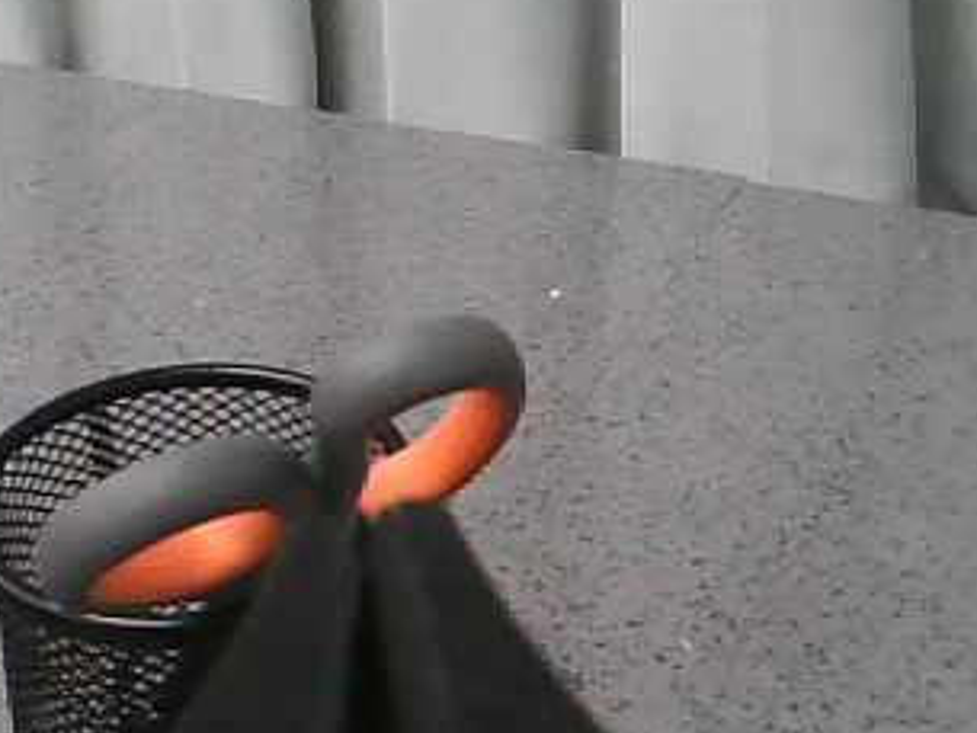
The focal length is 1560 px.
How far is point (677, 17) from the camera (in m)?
0.687
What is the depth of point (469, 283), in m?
0.598
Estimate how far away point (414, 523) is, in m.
0.109
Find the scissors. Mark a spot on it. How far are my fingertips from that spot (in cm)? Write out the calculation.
Where the fingertips would meet: at (383, 625), depth: about 11.7 cm
Scissors: at (187, 520), depth: about 21.3 cm
Ahead = object depth - fingertip depth = 21.3 - 11.7 = 9.6 cm
Right of the fingertips: about -2.6 cm
Down from the fingertips: about 1.2 cm
Straight-line distance = sqrt(ahead^2 + right^2 + down^2) = sqrt(9.6^2 + (-2.6)^2 + 1.2^2) = 10.0 cm
